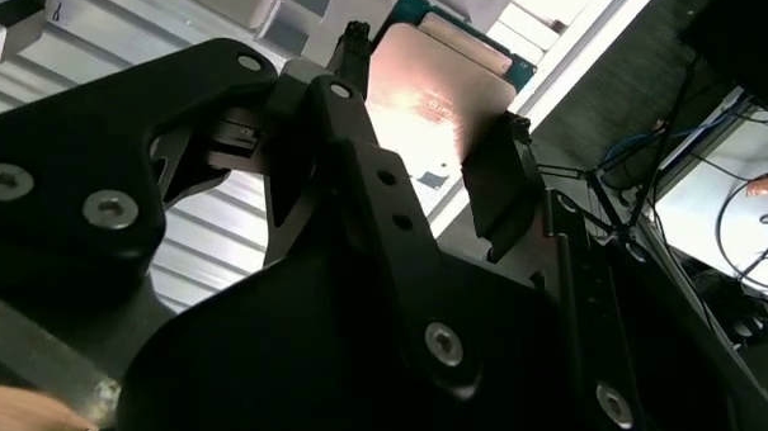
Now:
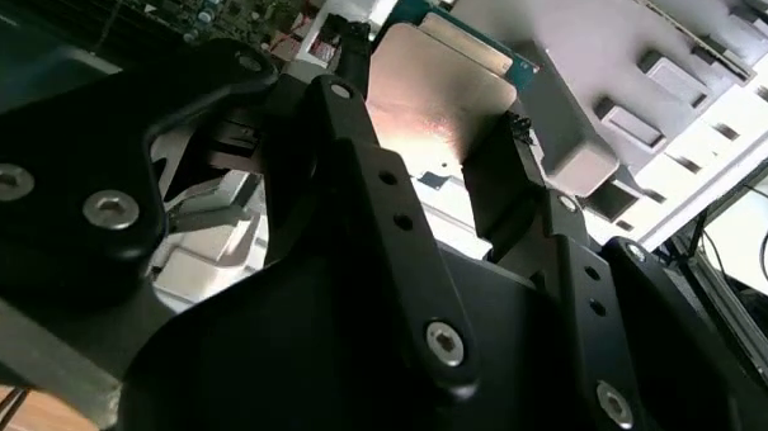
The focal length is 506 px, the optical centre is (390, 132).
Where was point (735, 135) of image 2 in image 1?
[563, 27]
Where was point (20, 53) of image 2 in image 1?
out of view
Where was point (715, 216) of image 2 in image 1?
[666, 188]
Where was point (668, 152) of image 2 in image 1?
hidden
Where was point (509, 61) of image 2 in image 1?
moved
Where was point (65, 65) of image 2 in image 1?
out of view
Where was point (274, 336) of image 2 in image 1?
on the gripper
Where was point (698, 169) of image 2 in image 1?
hidden
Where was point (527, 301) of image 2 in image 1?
on the gripper
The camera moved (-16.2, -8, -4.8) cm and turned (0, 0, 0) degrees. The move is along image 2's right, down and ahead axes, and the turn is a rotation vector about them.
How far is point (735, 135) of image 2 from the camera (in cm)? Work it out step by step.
Same point in image 1: (563, 27)
Lens distortion: small
Corrected for the turn = (563, 27) rotated by (0, 0, 0) degrees = (563, 27)
Shift in x = 563 - 735 = -172 px
Pixels from centre = 563 - 390 = 173 px
Depth = (focal length × move right - pixels from centre × move ahead) / shift = (506 × (-16.2) - 173 × (-4.8)) / (-172) = (-8197.2 - (-830.4)) / (-172) = -7366.8 / (-172) = 42.8 cm
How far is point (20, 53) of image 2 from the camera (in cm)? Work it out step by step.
Same point in image 1: out of view, so can't triangulate
Depth by eye ≈ 31.9 cm
